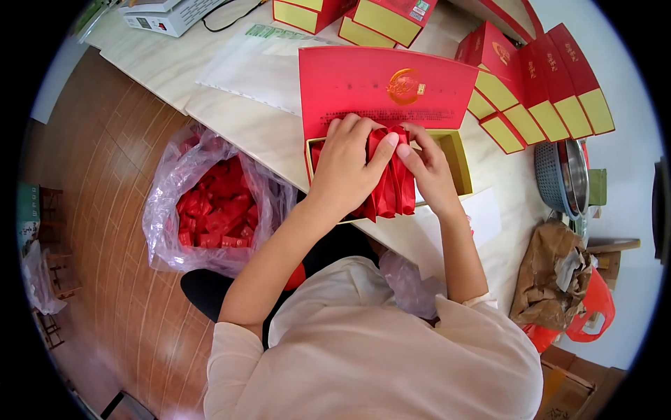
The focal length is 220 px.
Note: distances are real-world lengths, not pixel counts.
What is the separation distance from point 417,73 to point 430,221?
9.89 inches

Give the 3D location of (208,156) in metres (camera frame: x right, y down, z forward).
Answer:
(-0.368, -0.149, 0.493)

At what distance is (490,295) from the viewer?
29.2 cm

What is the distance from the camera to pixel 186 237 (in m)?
0.630

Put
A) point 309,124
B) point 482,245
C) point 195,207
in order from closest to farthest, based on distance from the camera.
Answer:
point 309,124 → point 482,245 → point 195,207

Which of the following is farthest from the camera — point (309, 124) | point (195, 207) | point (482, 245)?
point (195, 207)

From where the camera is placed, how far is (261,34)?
31.6 cm

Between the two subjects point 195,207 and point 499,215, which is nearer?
point 499,215

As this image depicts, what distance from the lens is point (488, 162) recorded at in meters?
0.410

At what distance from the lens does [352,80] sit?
0.222m

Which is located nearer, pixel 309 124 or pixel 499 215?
pixel 309 124

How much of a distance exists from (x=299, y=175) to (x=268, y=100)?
0.487ft

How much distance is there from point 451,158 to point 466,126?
13.8 cm

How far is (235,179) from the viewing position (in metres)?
0.696

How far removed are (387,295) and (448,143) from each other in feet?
1.167

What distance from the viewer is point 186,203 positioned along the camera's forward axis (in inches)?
25.90

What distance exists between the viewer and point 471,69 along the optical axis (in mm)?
234

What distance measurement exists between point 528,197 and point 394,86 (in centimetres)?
52.5

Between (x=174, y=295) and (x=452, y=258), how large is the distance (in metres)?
1.270

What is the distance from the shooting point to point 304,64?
0.637ft

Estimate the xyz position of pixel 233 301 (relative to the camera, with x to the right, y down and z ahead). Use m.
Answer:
(-0.146, 0.120, 0.243)

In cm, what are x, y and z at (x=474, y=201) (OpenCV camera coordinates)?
(28.3, -2.1, 40.0)

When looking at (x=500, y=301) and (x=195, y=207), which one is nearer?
(x=500, y=301)
